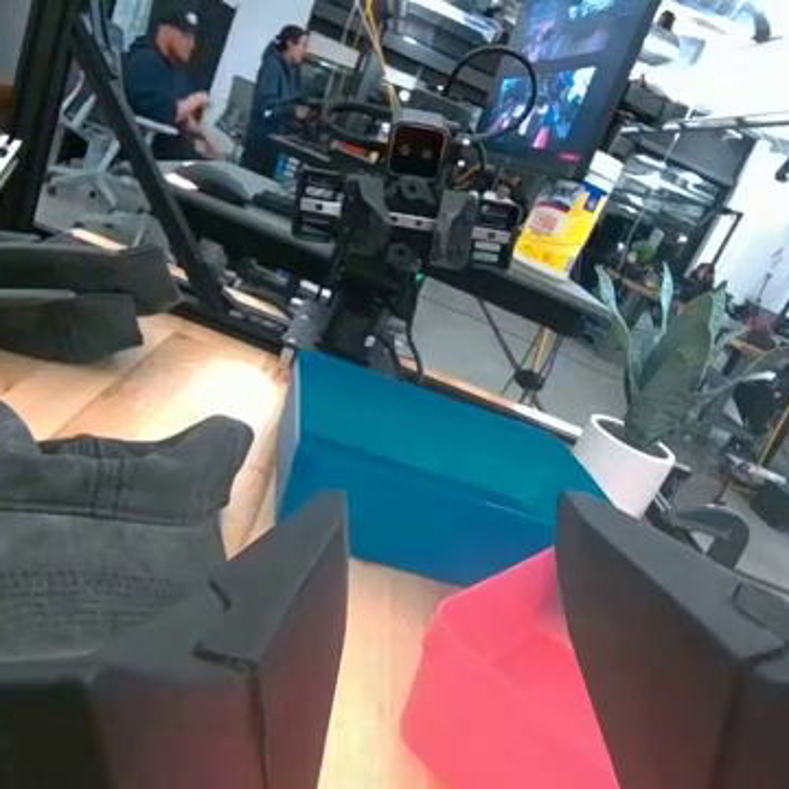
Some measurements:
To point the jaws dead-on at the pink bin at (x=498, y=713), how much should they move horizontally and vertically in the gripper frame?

right: 0.035 m, down: 0.175 m

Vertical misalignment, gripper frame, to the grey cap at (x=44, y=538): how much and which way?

down: 0.108 m

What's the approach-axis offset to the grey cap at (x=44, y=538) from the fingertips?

0.169 m

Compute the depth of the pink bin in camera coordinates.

0.301 m

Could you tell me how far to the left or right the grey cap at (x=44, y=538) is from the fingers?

left: 0.160 m

